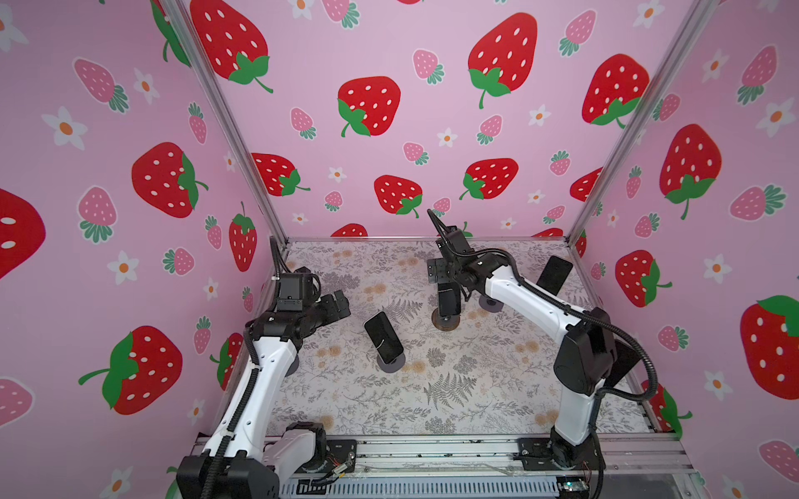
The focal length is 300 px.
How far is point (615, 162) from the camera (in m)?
0.981
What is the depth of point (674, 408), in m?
0.784
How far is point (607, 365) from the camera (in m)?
0.543
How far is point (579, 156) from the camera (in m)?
1.008
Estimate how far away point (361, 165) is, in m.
1.029
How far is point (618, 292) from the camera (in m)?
0.976
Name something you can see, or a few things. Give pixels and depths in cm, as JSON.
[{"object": "grey stand", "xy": [391, 367], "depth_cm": 89.9}]
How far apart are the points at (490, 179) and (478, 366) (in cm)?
63.1
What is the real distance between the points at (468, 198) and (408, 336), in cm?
55.1
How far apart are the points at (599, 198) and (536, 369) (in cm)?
65.4
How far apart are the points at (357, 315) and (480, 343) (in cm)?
40.8
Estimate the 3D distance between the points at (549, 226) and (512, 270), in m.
0.741
